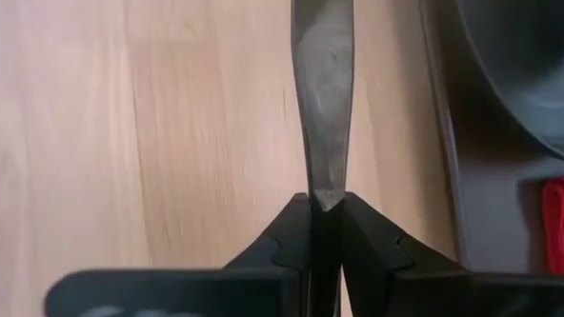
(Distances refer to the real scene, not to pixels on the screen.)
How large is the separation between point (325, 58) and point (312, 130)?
0.020m

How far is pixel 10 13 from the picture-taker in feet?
0.493

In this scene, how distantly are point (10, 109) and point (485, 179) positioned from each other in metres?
0.290

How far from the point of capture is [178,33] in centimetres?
17.2

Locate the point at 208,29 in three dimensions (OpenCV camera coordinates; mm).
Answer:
(-42, -73, 177)

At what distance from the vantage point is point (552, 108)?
0.235 m

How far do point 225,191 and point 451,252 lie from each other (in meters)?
0.161

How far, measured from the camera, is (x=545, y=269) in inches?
9.05

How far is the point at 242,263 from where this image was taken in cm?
6.1

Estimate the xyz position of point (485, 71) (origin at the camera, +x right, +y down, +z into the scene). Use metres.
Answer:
(0.121, -0.052, 0.179)

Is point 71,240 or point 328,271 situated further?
point 71,240

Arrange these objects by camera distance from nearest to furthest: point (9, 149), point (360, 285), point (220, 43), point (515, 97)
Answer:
1. point (360, 285)
2. point (9, 149)
3. point (220, 43)
4. point (515, 97)

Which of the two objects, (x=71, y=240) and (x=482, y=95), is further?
(x=482, y=95)

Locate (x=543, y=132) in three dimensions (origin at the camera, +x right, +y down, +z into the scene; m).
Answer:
(0.194, -0.019, 0.221)

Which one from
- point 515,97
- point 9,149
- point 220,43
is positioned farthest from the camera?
point 515,97

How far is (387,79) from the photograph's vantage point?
8.21 inches

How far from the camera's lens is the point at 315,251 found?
8.7cm

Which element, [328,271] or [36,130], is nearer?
[328,271]

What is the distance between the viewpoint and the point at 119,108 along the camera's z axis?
0.160 metres

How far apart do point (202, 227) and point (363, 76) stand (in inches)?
5.43

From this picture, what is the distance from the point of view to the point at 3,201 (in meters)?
0.143

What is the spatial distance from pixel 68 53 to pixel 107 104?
0.030 meters

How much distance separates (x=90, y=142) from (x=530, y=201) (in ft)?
0.991
